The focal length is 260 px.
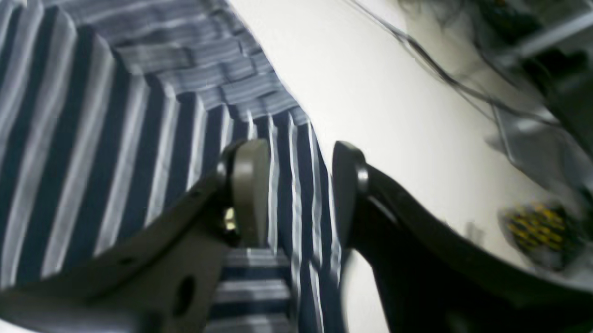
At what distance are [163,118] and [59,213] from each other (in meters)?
0.12

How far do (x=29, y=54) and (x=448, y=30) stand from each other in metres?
0.98

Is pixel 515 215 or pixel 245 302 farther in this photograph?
pixel 515 215

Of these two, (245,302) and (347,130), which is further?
(347,130)

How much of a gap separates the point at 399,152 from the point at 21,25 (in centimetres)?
49.4

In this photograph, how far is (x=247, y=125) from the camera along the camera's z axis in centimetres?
30.6

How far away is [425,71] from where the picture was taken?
618 mm

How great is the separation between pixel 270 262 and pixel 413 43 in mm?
635

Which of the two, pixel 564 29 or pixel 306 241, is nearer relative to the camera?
pixel 306 241

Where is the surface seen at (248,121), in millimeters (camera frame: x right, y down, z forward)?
(-58, -55, 309)

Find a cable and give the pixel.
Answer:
(445, 77)

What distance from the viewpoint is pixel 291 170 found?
30.7cm

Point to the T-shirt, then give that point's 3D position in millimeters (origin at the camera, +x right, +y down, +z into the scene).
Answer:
[91, 138], at (-181, -25, 224)

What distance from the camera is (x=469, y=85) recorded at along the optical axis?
2.434 ft

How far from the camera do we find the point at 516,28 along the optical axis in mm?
1109

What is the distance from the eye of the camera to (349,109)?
0.42 m

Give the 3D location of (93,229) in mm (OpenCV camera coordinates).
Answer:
(-164, 51, 204)

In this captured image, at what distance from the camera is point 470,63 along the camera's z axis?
80.9 cm

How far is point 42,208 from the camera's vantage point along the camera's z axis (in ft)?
0.64
